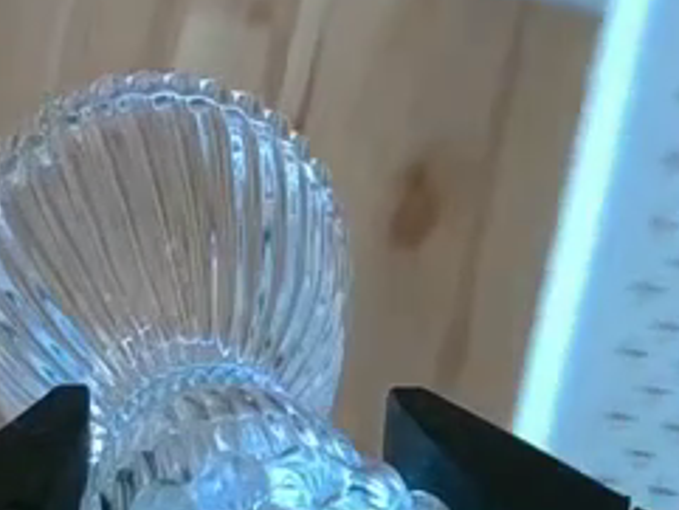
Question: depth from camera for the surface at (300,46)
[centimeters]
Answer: Approximately 38.0 centimeters.

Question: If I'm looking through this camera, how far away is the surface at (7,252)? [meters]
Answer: Around 0.143 meters.

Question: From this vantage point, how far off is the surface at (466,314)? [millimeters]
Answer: Depth: 401 millimeters.

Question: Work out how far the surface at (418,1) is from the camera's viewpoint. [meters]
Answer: It's 0.394 meters away.

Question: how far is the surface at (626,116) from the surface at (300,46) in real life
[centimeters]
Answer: 17.1 centimeters

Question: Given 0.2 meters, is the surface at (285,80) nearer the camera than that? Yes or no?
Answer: no

